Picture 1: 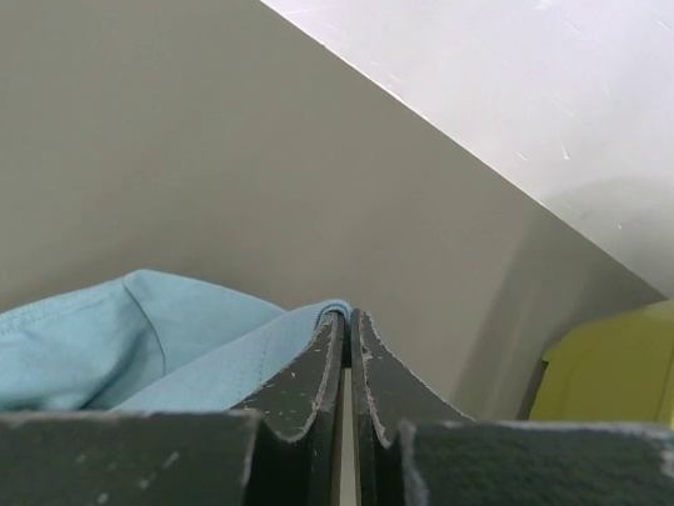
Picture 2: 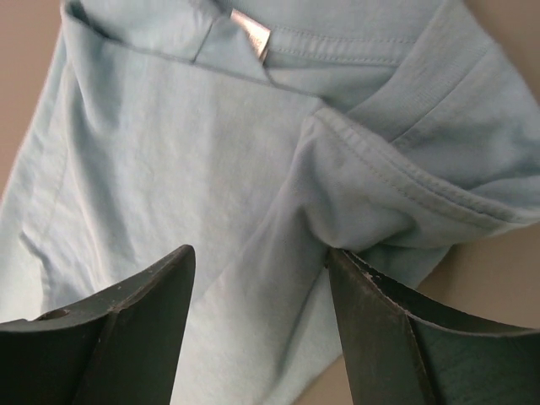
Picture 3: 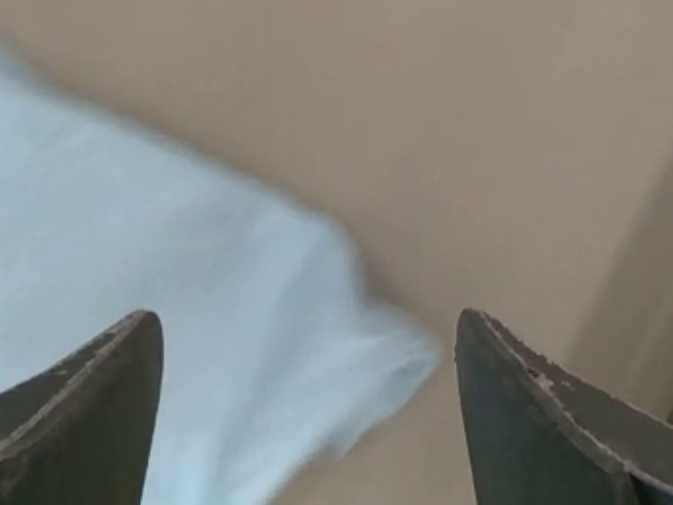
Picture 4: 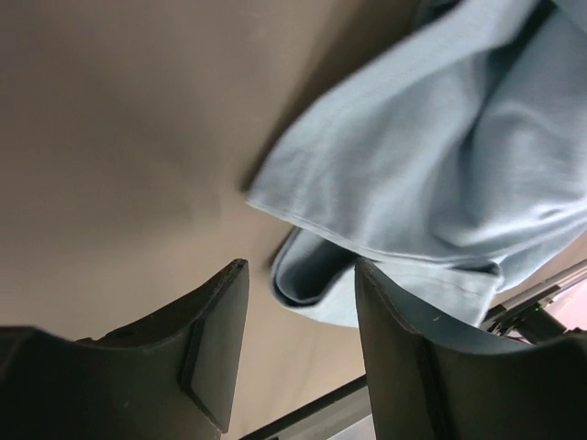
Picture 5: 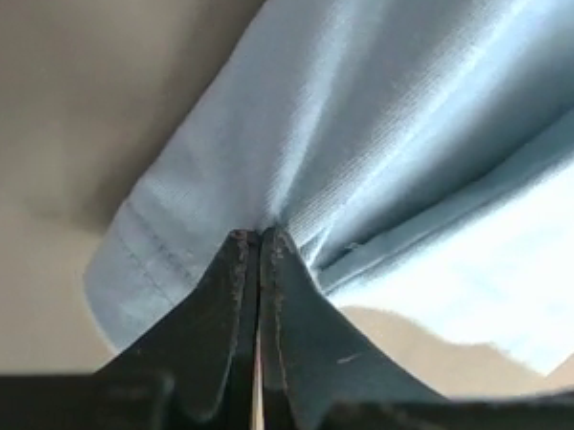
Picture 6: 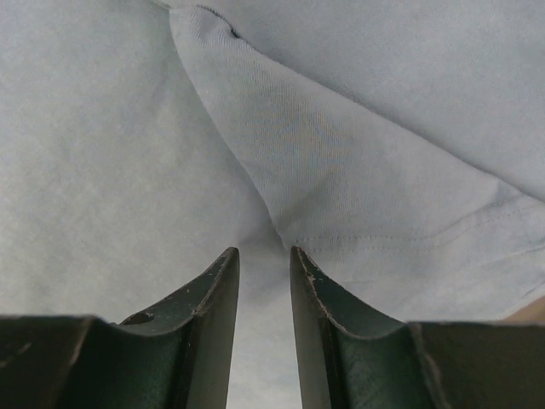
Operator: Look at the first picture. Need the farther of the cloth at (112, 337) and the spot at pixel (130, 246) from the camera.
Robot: Depth comparison of the cloth at (112, 337) and the spot at pixel (130, 246): the farther is the spot at pixel (130, 246).
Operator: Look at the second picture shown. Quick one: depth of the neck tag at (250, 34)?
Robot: Along the camera's viewing axis, the neck tag at (250, 34) is 15.4 centimeters out.
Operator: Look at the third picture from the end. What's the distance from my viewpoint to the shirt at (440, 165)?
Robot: The z-distance from the camera to the shirt at (440, 165) is 17.8 centimeters.
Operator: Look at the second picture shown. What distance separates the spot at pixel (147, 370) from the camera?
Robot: Along the camera's viewing axis, the spot at pixel (147, 370) is 8.8 centimeters out.
